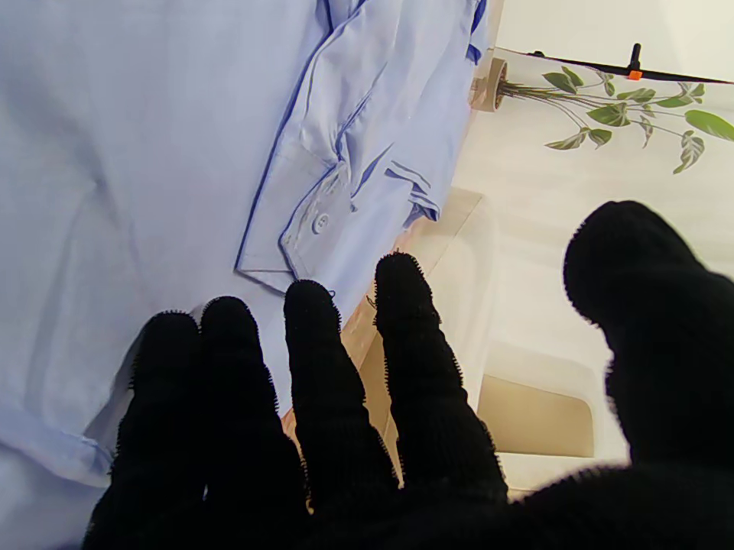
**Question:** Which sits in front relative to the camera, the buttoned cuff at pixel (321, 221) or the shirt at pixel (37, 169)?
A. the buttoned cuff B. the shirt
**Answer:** B

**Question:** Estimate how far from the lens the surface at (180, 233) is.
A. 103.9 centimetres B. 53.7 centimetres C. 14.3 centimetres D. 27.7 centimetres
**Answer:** C

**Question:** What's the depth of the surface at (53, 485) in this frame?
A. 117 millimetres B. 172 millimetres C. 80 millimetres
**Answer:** A

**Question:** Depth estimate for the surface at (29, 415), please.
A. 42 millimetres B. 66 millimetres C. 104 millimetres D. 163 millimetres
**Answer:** C

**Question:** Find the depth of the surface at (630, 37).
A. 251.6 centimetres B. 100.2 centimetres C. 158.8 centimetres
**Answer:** B

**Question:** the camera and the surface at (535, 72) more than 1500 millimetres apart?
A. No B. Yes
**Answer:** A

